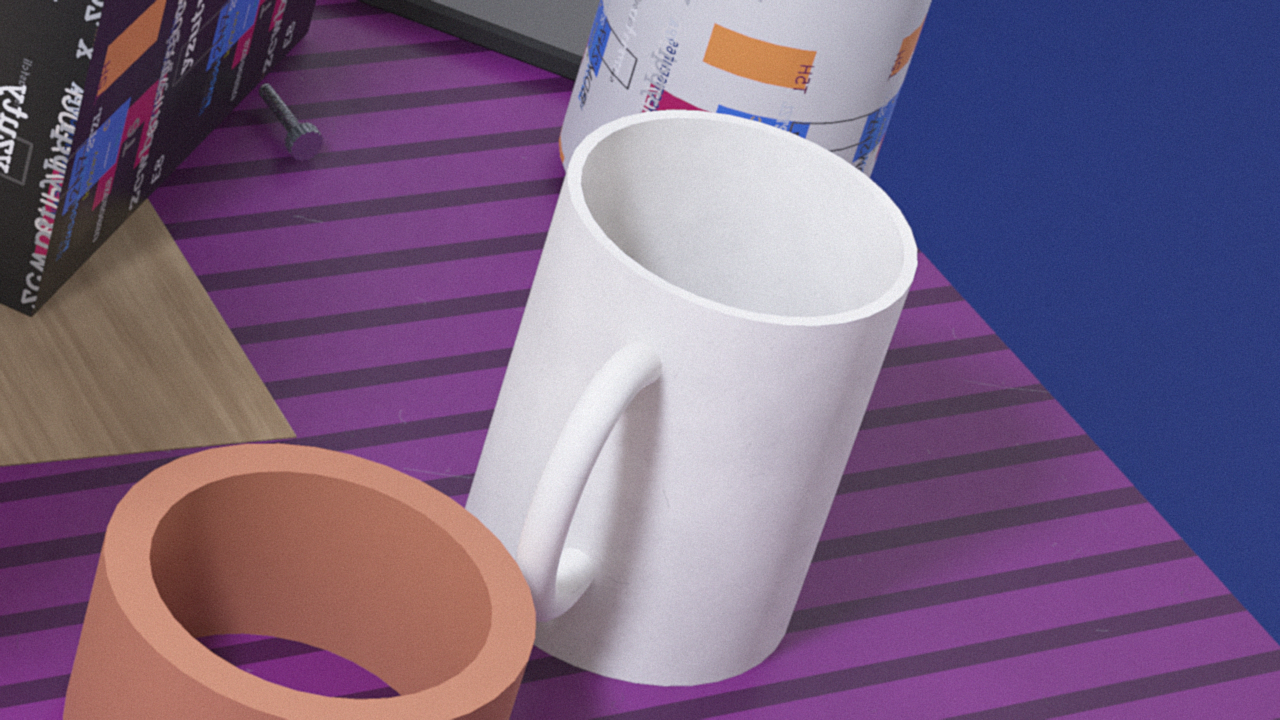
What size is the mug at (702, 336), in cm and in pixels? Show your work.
Real span ≈ 13.4 cm
Opposite edges: (591, 671), (772, 127)
Apparent span = sqrt((772 - 591)^2 + (671 - 127)^2) = 573 px
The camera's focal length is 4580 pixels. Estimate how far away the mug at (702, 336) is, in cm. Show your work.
Distance from the camera = focal length * real span / apparent span = 4580 * 13.4 / 573 = 107.1 cm
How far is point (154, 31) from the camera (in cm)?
112.1
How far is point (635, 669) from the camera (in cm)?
107.0
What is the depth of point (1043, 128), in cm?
304.1
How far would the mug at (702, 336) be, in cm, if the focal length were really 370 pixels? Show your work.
Distance from the camera = focal length * real span / apparent span = 370 * 13.4 / 573 = 8.7 cm
